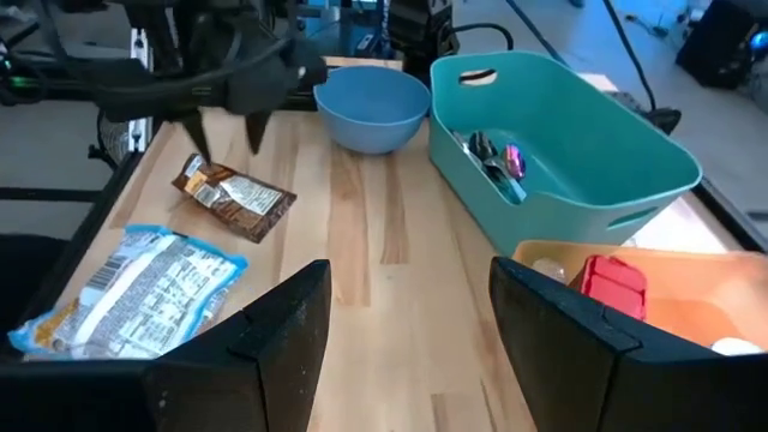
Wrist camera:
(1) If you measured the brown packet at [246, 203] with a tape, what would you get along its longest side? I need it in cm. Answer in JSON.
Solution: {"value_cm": 12.3}
